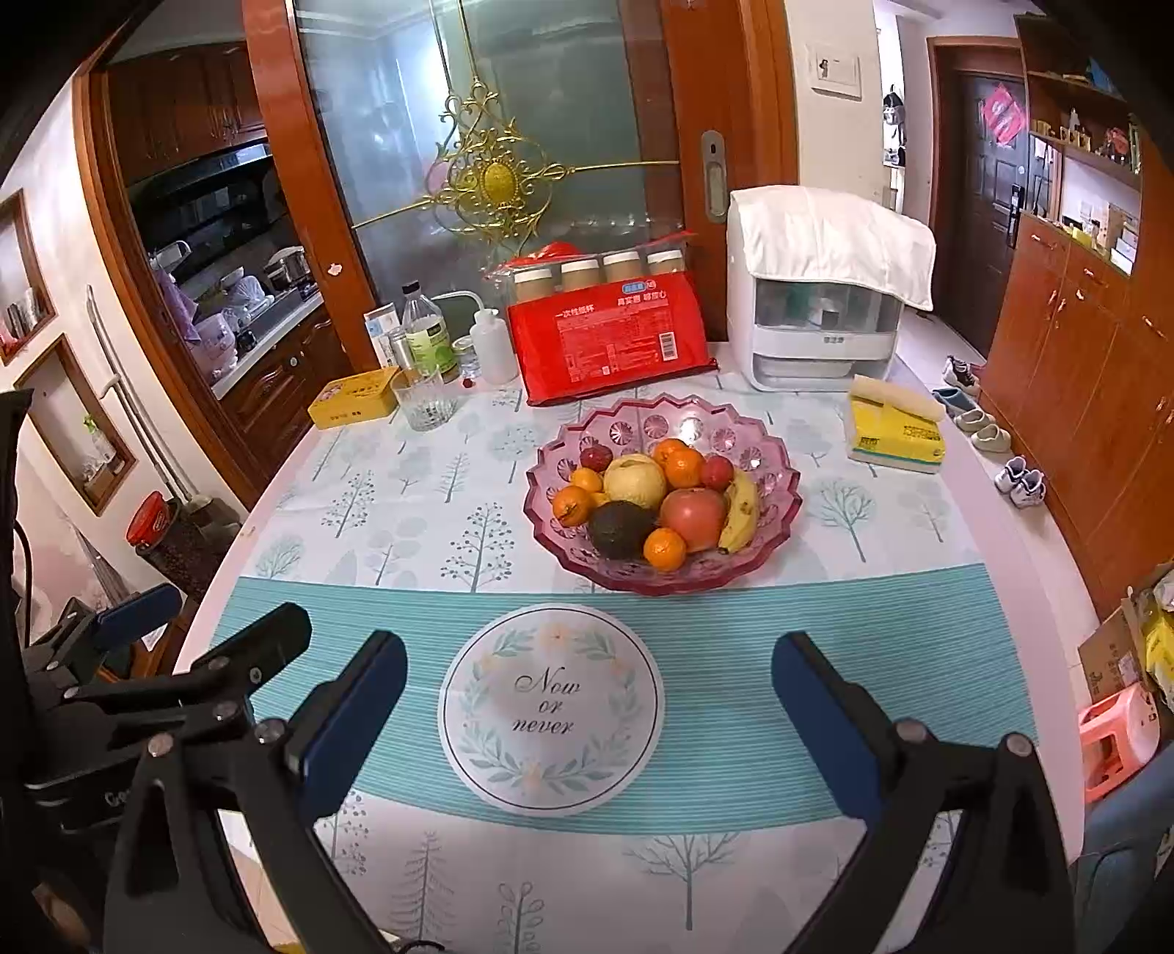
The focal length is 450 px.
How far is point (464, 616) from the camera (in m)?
0.44
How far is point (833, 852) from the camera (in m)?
0.23
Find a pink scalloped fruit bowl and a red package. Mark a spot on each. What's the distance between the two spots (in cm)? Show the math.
Pink scalloped fruit bowl: at (633, 425), depth ≈ 53.6 cm
Red package: at (585, 343), depth ≈ 61.2 cm
Difference across the image ≈ 14.8 cm
Depth difference = 61.2 − 53.6 = 7.6 cm
Straight-line distance = √(difference across the image² + depth difference²) = √(14.8² + 7.6²) = 16.6 cm
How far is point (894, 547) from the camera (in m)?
0.41
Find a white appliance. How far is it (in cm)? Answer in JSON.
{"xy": [825, 269], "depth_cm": 44.3}
